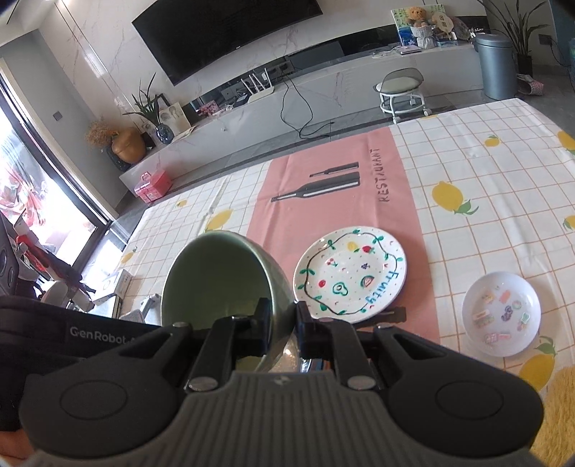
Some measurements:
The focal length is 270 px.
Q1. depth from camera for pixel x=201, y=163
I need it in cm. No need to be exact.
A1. Its depth is about 200 centimetres.

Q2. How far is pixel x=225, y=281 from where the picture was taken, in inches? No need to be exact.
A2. Roughly 7 inches from the viewpoint.

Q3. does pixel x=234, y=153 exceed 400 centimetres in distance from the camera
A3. Nope.

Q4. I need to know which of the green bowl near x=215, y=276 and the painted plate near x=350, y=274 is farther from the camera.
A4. Looks like the painted plate.

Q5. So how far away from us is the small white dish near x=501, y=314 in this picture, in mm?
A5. I'd say 203 millimetres.

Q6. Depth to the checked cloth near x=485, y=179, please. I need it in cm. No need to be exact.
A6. Close to 32 centimetres.

